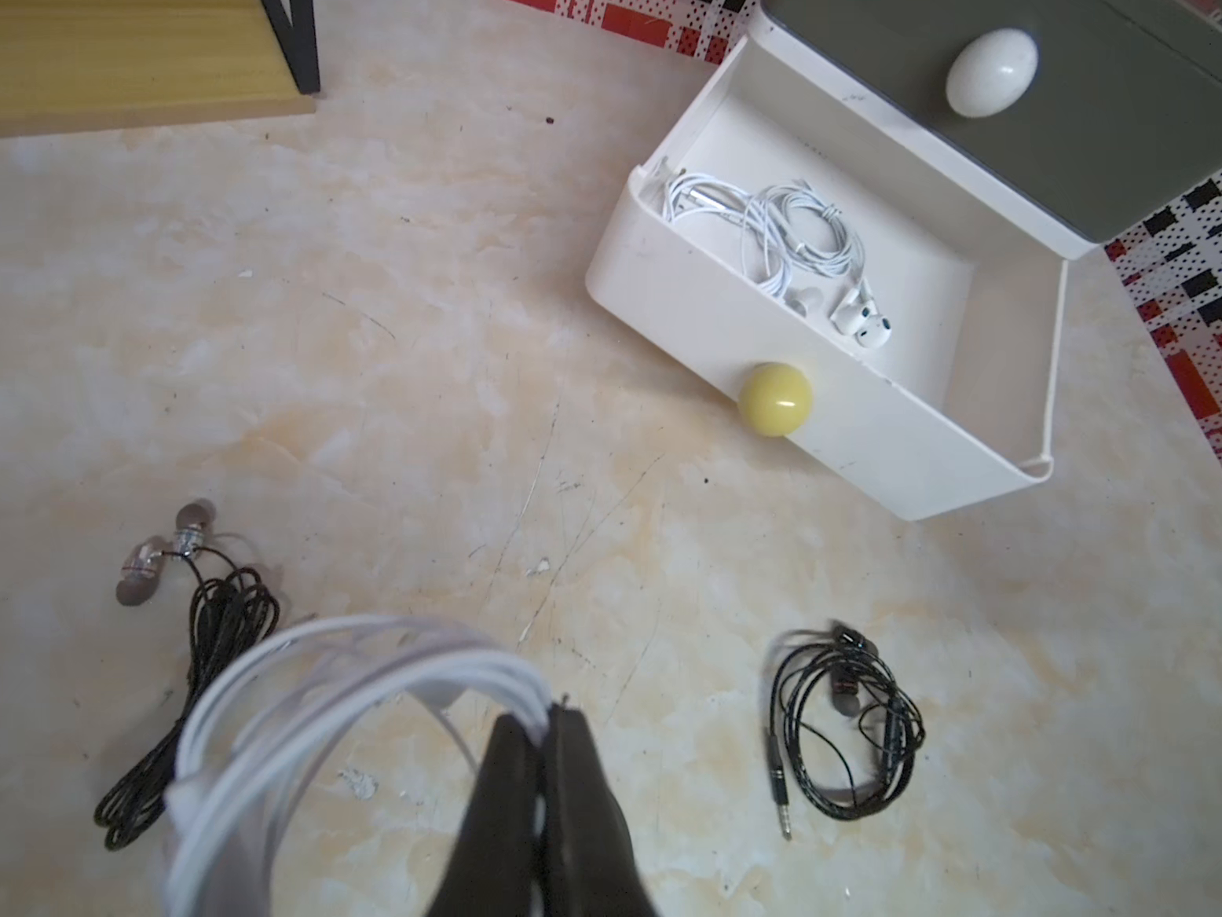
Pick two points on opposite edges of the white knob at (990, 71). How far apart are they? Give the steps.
Physical span ≈ 2.9 cm
Opposite edges: (965, 47), (1017, 98)
Apparent span = √((1017 − 965)² + (98 − 47)²) = 73 px
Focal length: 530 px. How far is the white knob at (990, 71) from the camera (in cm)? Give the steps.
Depth = focal length × physical span ÷ apparent span = 530 × 2.9 ÷ 73 = 21.1 cm
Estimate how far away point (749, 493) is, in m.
0.323
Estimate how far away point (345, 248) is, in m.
0.318
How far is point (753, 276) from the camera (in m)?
0.277
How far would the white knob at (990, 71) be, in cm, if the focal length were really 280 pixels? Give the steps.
Depth = focal length × physical span ÷ apparent span = 280 × 2.9 ÷ 73 = 11.1 cm
